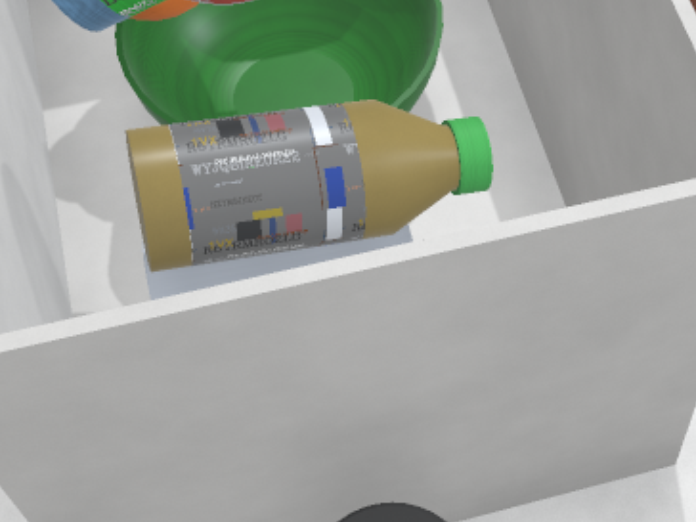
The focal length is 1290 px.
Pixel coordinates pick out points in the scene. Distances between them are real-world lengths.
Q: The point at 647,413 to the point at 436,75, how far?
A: 0.259 m.
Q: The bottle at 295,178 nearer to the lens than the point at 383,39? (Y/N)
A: Y.
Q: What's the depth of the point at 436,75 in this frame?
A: 0.705 m.
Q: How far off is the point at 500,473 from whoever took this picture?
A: 0.534 m.
